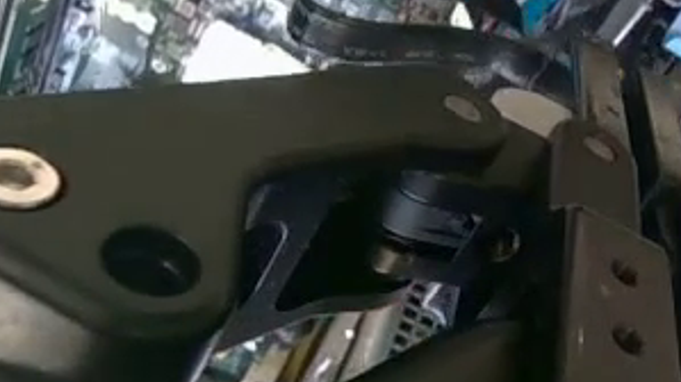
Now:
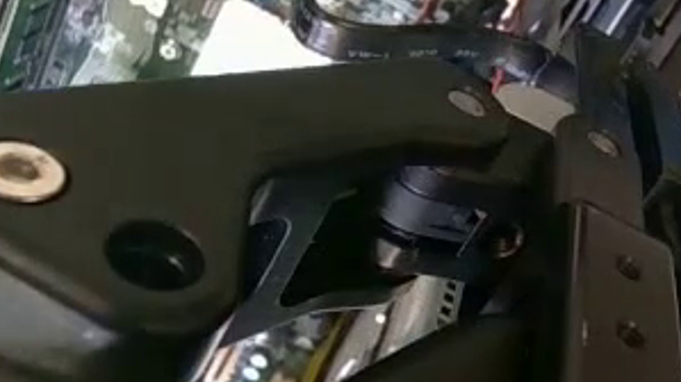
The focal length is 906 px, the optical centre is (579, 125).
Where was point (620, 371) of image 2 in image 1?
on the gripper
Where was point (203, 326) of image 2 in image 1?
on the gripper
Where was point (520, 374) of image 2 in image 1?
on the gripper
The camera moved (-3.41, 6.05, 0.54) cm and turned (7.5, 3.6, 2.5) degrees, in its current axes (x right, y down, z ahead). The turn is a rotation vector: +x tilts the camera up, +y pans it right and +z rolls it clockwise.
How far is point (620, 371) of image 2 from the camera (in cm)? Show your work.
Same point in image 1: it moves with the camera, so can't triangulate
Depth by eye ≈ 8.2 cm
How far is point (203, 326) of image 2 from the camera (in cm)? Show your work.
Same point in image 1: it moves with the camera, so can't triangulate
Depth by eye ≈ 7.0 cm
